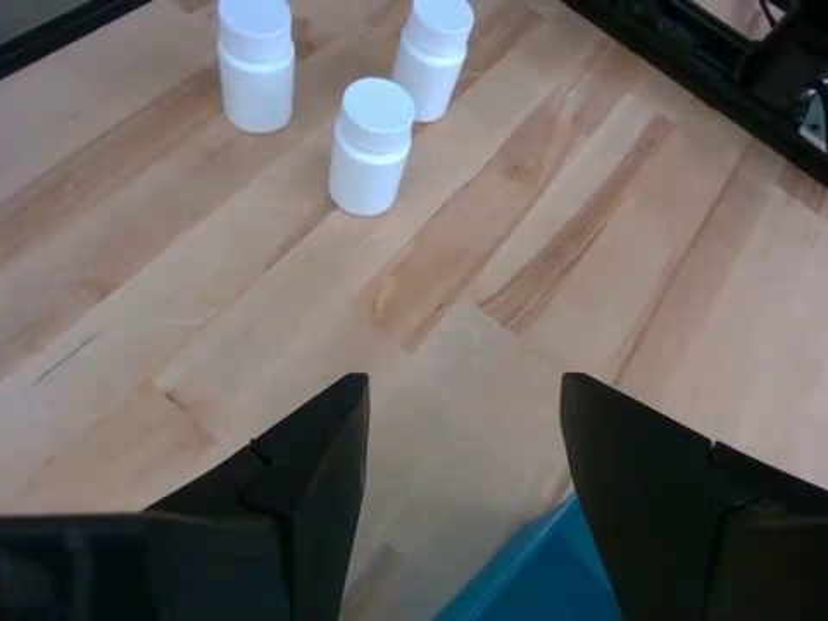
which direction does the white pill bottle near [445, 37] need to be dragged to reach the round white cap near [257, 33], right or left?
left
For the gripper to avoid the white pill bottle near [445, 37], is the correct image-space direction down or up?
down
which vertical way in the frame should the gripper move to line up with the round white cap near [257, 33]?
up
